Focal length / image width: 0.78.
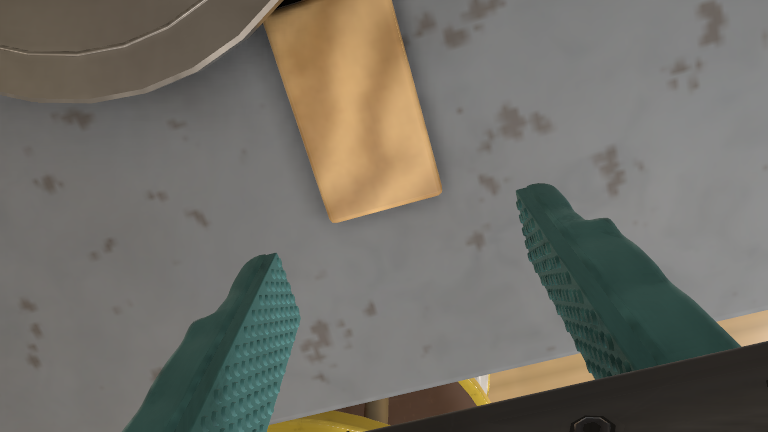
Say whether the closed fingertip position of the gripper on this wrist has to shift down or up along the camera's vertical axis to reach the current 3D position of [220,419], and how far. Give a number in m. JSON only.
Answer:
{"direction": "down", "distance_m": 0.027}

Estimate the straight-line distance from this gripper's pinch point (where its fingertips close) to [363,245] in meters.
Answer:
0.116

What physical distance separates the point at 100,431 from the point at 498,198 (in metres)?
0.254

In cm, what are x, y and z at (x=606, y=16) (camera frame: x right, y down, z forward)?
(9.7, -8.7, 26.3)

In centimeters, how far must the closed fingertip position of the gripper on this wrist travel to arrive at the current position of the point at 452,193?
11.1

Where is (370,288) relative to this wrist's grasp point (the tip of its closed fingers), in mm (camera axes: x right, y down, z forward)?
(-13, 24, 122)

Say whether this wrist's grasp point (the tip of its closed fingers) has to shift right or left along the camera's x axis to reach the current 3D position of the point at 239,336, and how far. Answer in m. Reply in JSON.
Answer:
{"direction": "left", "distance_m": 0.039}

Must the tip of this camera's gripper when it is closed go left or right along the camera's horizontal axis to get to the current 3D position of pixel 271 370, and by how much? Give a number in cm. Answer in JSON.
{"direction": "left", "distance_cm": 3.4}

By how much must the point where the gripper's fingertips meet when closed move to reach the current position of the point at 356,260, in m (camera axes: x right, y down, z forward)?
(-0.020, 0.010, 0.117)

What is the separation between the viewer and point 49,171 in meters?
0.291

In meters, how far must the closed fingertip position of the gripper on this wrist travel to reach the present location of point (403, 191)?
0.100

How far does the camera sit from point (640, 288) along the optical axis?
10.8 centimetres

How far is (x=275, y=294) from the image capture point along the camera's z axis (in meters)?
0.173

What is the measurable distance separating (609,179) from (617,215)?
1.9 centimetres

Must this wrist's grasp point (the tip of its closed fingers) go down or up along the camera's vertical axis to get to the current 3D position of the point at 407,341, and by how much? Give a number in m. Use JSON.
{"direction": "down", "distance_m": 0.053}

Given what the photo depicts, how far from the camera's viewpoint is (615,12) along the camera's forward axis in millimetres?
263

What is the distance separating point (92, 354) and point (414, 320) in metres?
0.172

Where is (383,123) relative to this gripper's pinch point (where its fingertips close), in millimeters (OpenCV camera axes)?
(-6, -54, 87)

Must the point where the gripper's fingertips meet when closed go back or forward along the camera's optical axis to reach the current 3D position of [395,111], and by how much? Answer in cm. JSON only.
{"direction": "forward", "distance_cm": 8.5}

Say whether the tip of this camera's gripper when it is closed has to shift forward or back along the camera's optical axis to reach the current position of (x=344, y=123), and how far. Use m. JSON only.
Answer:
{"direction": "forward", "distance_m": 0.087}
